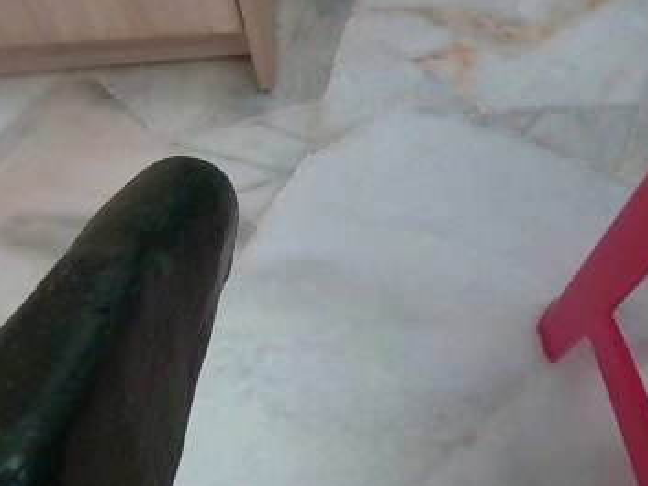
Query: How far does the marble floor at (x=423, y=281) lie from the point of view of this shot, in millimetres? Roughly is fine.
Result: roughly 707 mm
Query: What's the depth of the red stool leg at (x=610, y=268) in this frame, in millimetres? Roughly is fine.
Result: roughly 507 mm
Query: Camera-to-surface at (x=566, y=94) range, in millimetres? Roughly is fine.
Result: roughly 814 mm
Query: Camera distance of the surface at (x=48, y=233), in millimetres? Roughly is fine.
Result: roughly 781 mm
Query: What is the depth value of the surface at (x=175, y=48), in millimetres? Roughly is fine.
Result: roughly 815 mm
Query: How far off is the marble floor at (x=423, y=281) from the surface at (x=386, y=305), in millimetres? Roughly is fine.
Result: roughly 43 mm
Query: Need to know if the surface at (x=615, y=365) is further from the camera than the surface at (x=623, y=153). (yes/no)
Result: no
